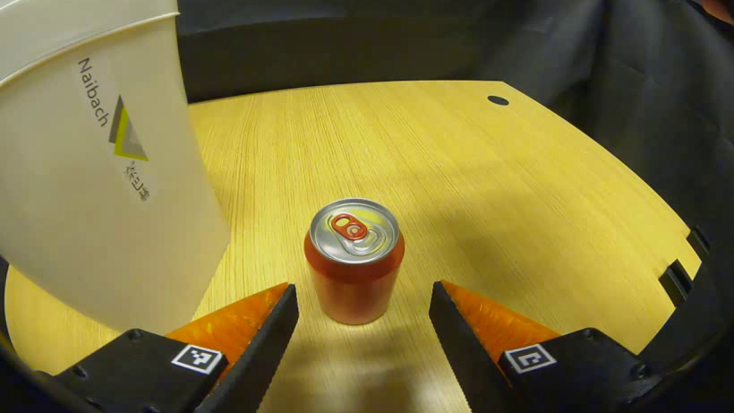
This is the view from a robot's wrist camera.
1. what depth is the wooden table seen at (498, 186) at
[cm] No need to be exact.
35
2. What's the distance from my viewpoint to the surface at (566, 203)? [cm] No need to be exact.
33
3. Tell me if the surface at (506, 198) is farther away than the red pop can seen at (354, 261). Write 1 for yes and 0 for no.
1
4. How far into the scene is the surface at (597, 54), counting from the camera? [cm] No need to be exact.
52
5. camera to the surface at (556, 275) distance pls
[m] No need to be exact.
0.25
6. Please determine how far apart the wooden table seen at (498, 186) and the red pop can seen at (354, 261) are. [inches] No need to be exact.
11
